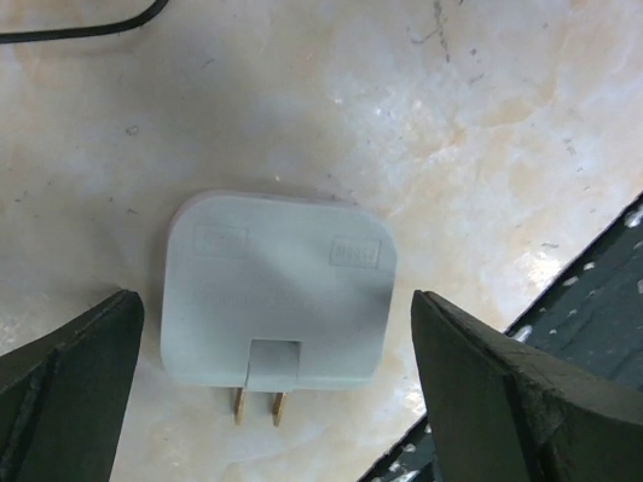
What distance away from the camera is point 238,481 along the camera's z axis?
0.171 meters

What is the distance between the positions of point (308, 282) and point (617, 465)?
0.091 m

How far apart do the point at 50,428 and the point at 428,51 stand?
5.46 inches

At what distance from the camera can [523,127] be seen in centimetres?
17.1

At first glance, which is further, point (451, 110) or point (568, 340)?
point (568, 340)

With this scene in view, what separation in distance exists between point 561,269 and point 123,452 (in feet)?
0.516

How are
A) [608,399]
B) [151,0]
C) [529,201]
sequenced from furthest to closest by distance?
[529,201]
[151,0]
[608,399]

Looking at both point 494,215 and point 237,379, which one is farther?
point 494,215

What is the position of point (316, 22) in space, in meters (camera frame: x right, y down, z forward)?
(-0.002, -0.062, 0.148)

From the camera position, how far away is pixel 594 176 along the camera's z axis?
0.182 meters

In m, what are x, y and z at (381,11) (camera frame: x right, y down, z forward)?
(0.017, -0.066, 0.152)

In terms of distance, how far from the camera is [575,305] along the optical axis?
0.189 m

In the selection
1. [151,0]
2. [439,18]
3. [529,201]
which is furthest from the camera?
[529,201]

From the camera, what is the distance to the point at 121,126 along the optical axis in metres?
0.139

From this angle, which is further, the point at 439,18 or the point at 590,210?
the point at 590,210

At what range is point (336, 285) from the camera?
0.487ft

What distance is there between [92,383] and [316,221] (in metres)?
0.069

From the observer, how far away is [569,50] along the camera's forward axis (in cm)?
17.0

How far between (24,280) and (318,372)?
8.8 cm

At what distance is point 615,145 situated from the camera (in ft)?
0.596

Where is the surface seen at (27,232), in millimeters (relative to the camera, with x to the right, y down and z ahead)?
(-82, -2, 138)

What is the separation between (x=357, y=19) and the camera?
0.493ft
